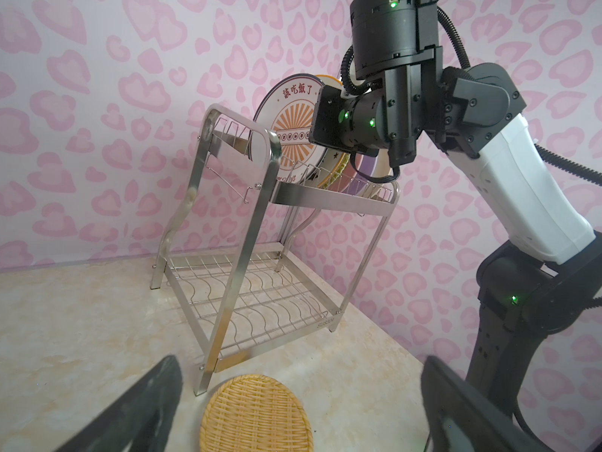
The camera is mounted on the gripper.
So how far is the dish rack at (331, 198) from the point at (583, 150)? Measure in centimeters. Round it. Answer in JSON.
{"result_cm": 64}
Give the depth of the point at (74, 175) relative to the camera. Measure in centimeters. Round it. Answer in JSON.
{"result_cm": 51}
camera to the dish rack at (331, 198) distance pls
Measure in centimeters. Round it. Answer in JSON.
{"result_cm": 41}
please estimate depth for the point at (258, 356)
Measure in centimeters. Round it. Answer in JSON.
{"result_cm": 53}
What's the spatial distance between the point at (221, 427) and the point at (74, 175)? Measure in centimeters. Round it. Answer in JSON.
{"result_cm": 53}
Determine the distance from the point at (462, 253) to the point at (576, 386). Measure in centimeters. Round it. Answer in JSON.
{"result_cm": 36}
